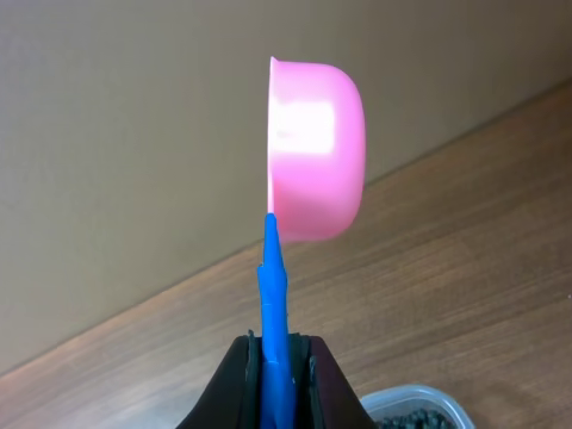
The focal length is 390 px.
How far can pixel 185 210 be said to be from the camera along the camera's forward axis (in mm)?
529

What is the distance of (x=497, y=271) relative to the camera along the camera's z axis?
42.6 centimetres

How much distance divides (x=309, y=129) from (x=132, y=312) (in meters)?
0.610

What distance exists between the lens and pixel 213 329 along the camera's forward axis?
21.63 inches

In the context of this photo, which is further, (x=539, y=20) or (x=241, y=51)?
(x=539, y=20)

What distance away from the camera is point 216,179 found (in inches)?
19.85

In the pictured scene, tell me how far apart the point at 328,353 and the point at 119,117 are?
0.402 meters

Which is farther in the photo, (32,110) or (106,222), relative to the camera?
(106,222)

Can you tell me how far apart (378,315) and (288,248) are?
171 millimetres

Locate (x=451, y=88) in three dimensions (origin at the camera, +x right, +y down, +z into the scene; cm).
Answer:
(21.0, -16.0, 49.0)

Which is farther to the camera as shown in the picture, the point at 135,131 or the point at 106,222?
the point at 106,222

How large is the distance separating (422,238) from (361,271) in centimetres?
8.6

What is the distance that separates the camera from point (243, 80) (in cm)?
41.7

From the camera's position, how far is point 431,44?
440 millimetres

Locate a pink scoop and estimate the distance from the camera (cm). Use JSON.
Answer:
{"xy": [315, 150], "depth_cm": 12.5}

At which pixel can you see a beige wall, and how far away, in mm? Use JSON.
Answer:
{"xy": [84, 142], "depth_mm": 421}

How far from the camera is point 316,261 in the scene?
1.765ft

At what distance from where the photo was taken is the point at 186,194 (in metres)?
0.510

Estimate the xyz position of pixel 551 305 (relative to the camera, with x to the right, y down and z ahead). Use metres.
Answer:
(0.265, 0.091, 0.384)
